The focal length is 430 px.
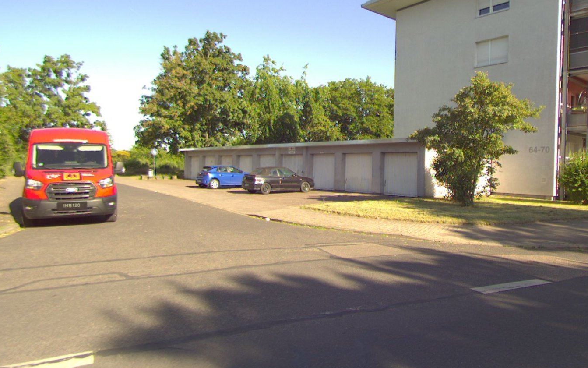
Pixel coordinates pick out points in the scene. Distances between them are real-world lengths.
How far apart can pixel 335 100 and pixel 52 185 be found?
50.6 meters

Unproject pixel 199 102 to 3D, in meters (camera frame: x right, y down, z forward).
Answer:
(-10.59, -8.87, 49.95)

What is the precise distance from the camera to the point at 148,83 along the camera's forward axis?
1973 inches

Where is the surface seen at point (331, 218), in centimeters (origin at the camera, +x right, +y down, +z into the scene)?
(106, 93, 1202)

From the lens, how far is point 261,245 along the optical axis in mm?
8036

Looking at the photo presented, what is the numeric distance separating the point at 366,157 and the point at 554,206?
34.5 ft

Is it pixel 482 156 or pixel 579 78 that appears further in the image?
pixel 579 78

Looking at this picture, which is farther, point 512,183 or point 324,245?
point 512,183

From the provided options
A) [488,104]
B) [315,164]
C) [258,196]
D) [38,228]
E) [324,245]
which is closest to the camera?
[324,245]

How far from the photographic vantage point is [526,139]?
21.4 metres

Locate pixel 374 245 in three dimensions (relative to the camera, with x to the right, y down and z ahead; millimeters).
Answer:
(1604, 1161, 8383)

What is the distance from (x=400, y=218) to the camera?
11919 millimetres

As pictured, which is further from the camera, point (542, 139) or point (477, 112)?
point (542, 139)

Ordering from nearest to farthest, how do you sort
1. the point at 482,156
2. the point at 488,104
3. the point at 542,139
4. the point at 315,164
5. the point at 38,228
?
1. the point at 38,228
2. the point at 488,104
3. the point at 482,156
4. the point at 542,139
5. the point at 315,164

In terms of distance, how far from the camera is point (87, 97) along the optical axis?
43.7 meters

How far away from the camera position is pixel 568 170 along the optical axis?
1685 centimetres

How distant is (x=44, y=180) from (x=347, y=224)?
7159 millimetres

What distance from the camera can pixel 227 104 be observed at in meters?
41.5

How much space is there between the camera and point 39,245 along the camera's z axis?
25.9 ft

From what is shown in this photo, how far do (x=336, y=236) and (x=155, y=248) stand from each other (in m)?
3.66

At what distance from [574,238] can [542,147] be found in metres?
13.2

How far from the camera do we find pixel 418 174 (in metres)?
19.7

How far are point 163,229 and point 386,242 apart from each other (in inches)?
191
